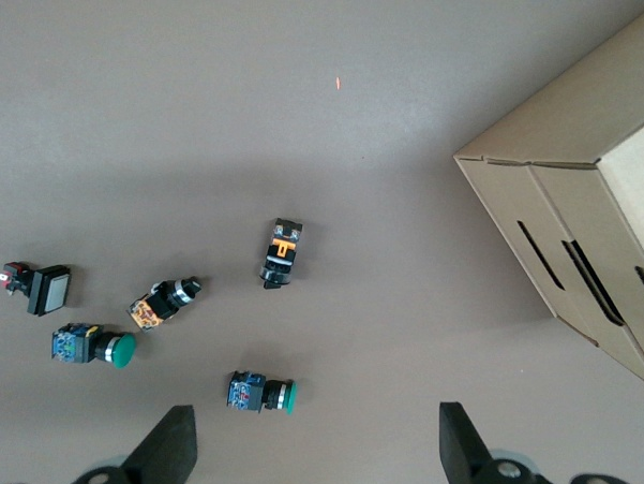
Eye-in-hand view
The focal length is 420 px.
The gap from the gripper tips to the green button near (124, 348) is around 39.2 centimetres.
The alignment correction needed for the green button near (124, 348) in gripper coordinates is 23.8 centimetres to the left and 7.7 centimetres down.
